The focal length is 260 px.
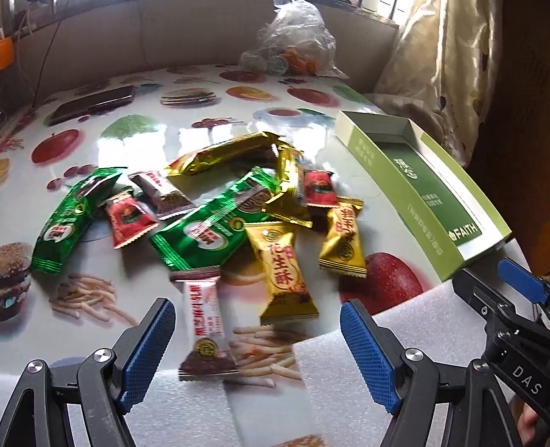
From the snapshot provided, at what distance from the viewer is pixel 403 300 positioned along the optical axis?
0.616ft

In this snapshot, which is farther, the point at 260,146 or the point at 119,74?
the point at 119,74

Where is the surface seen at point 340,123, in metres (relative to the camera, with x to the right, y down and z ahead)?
(0.089, -0.135, 0.322)

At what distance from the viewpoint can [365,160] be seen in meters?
0.291

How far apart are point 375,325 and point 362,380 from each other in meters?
0.079

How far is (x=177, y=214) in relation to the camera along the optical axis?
0.193 m

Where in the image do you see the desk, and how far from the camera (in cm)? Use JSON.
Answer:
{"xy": [182, 129], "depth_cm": 30.0}

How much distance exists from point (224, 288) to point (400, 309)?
5.27 inches

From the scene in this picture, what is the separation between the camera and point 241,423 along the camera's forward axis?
0.116 meters

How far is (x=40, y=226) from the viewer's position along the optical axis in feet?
0.565

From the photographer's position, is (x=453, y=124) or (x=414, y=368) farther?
(x=453, y=124)

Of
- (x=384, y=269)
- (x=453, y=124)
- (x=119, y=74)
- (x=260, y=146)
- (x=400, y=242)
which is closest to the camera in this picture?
(x=384, y=269)

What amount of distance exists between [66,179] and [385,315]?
33.8 centimetres

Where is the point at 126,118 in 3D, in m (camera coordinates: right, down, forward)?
(-0.213, -0.157, 0.310)

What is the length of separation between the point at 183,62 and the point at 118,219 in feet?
1.774

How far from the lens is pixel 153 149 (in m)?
0.267

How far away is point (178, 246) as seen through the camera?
7.01 inches

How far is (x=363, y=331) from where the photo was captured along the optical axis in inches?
3.50

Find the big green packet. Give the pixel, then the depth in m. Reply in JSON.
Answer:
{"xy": [210, 226], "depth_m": 0.189}
